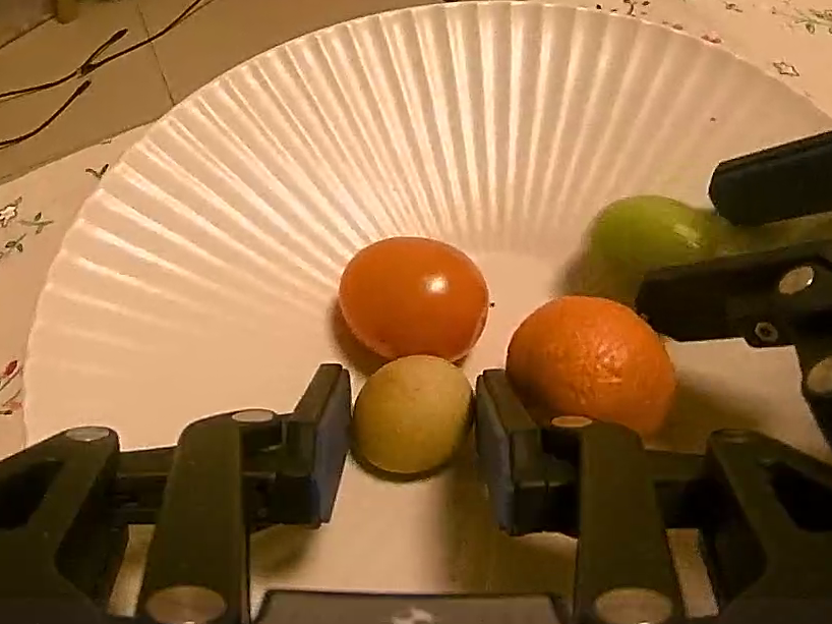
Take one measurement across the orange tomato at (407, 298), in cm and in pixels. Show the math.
True size ≈ 3.4 cm
Endpoints: (337, 295), (488, 302)
Apparent size = sqrt((488 - 337)^2 + (302 - 295)^2) = 151 px
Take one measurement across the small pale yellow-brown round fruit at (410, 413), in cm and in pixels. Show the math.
True size ≈ 2.7 cm
Endpoints: (391, 474), (430, 356)
Apparent size = sqrt((430 - 391)^2 + (474 - 356)^2) = 124 px
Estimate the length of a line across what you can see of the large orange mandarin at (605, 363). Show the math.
True size ≈ 3.5 cm
Endpoints: (510, 343), (675, 378)
Apparent size = sqrt((675 - 510)^2 + (378 - 343)^2) = 169 px
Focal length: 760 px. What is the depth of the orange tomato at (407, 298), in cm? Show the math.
Distance = focal length * true size / apparent size = 760 * 3.4 / 151 = 17.1 cm
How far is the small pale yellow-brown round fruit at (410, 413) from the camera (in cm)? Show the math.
Distance = focal length * true size / apparent size = 760 * 2.7 / 124 = 16.5 cm
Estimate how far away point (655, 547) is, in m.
0.068
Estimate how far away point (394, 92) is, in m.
0.219
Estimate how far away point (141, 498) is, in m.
0.090
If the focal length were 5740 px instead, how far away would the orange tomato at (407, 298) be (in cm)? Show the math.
Distance = focal length * true size / apparent size = 5740 * 3.4 / 151 = 129.2 cm
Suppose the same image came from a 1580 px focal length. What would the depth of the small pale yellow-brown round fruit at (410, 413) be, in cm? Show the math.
Distance = focal length * true size / apparent size = 1580 * 2.7 / 124 = 34.4 cm
